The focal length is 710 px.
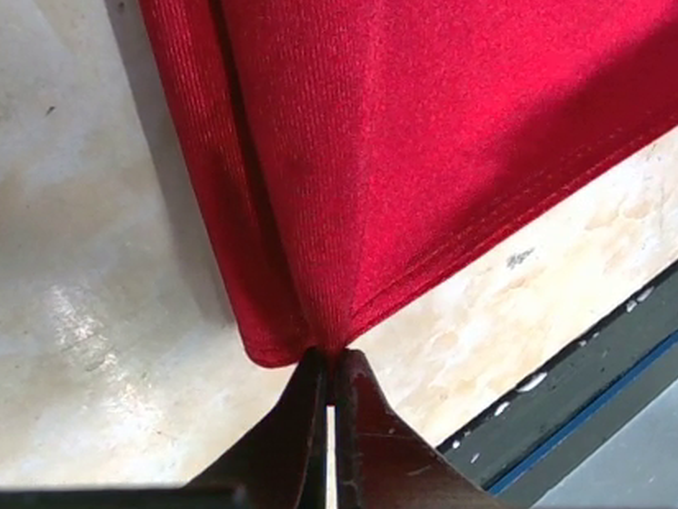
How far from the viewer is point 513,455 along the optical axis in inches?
12.54

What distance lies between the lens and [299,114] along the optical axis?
0.12 m

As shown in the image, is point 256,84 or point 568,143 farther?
point 568,143

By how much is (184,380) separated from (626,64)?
137mm

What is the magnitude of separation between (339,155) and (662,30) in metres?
0.11

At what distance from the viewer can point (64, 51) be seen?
0.10 m

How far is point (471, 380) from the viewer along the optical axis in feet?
0.82

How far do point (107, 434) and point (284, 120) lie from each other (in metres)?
0.08

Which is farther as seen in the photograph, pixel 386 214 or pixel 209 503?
pixel 386 214

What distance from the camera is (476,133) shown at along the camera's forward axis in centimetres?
16.3

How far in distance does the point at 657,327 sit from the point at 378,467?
297 mm

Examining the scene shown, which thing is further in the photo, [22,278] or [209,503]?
[22,278]

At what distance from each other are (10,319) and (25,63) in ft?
0.15

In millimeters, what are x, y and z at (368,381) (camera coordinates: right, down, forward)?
(5, 22, 123)

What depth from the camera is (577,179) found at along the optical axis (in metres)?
0.20

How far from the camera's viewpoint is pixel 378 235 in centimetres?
16.0

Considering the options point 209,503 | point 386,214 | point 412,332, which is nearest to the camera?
point 209,503

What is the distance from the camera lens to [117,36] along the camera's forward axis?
0.346 feet

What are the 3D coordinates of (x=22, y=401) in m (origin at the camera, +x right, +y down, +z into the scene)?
(-0.060, 0.028, 0.132)

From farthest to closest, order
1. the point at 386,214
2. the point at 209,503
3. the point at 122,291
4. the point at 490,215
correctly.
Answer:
the point at 490,215 → the point at 386,214 → the point at 122,291 → the point at 209,503

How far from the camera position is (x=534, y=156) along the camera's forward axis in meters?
0.18

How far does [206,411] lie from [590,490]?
33.8 centimetres

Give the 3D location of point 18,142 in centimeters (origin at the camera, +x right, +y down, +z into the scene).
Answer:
(-4.8, -1.7, 10.5)
